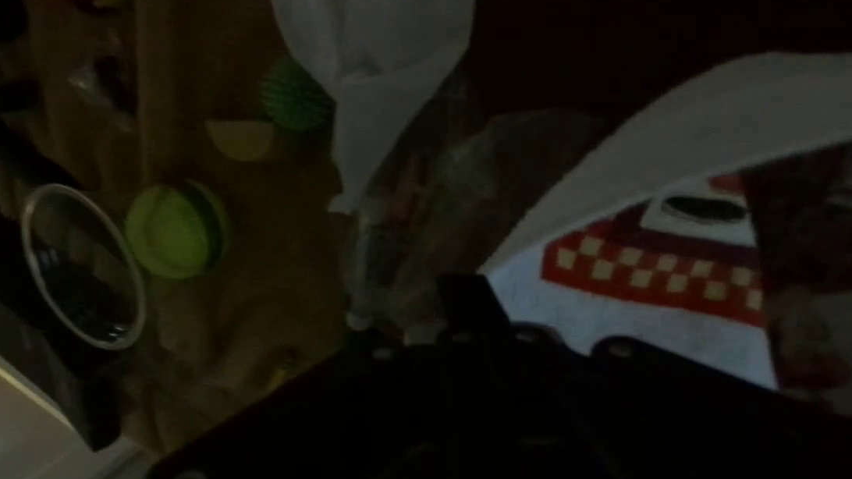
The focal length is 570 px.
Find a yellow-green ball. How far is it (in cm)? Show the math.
Pixel: (172, 231)
Opposite edges: (125, 238), (228, 223)
Apparent size = sqrt((228 - 125)^2 + (238 - 223)^2) = 104 px
Physical size: about 6.1 cm
Distance from the camera = focal length * physical size / apparent size = 570 * 6.1 / 104 = 33.4 cm
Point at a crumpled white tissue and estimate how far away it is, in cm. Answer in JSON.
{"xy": [383, 39], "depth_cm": 25.1}
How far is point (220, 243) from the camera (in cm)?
36.1
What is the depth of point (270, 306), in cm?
39.9
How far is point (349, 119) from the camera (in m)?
0.258
